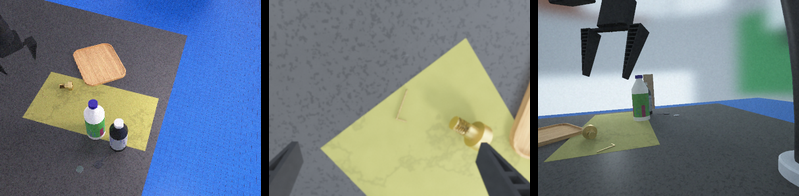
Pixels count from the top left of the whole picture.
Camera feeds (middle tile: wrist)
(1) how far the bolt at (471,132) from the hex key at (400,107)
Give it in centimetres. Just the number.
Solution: 9.8
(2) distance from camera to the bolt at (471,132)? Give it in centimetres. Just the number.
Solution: 28.4
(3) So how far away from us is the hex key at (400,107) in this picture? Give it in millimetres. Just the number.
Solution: 288
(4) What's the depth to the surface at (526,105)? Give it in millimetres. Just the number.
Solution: 308
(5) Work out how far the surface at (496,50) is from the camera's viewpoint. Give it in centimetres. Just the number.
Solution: 29.3
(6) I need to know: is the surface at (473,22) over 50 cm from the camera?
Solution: No.
